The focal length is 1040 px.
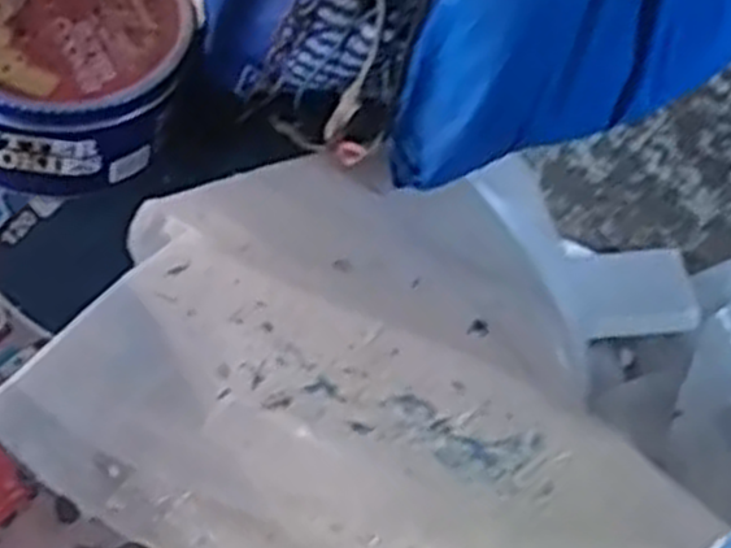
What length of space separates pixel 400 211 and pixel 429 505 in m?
0.294

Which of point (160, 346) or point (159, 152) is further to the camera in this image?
point (159, 152)

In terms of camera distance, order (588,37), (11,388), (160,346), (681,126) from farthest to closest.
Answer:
(681,126) → (588,37) → (160,346) → (11,388)

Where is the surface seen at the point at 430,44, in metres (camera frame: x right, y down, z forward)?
(0.035, -0.132, 0.635)

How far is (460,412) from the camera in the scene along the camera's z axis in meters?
0.499

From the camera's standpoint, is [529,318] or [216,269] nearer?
[216,269]

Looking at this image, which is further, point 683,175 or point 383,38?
point 683,175

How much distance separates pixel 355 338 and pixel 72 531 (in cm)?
21.2

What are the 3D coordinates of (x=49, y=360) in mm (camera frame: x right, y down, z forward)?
(-150, 41, 478)

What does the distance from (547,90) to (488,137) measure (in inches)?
1.67

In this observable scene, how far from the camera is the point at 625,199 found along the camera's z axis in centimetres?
99.5

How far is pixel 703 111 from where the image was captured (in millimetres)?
886

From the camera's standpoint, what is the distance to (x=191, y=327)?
525 mm

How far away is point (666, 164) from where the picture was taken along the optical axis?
0.946m

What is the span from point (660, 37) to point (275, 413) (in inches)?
13.60

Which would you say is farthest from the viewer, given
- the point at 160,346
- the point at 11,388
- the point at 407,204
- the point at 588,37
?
the point at 407,204

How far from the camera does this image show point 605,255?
104.1 centimetres

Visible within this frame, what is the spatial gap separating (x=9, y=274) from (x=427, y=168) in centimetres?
28.3

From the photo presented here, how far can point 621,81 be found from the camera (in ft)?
2.248

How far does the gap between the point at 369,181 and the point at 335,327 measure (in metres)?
0.200

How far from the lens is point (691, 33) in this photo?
684 millimetres

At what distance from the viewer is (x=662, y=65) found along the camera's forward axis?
69.5 cm

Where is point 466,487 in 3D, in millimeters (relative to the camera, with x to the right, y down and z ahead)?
(44, 95, 469)
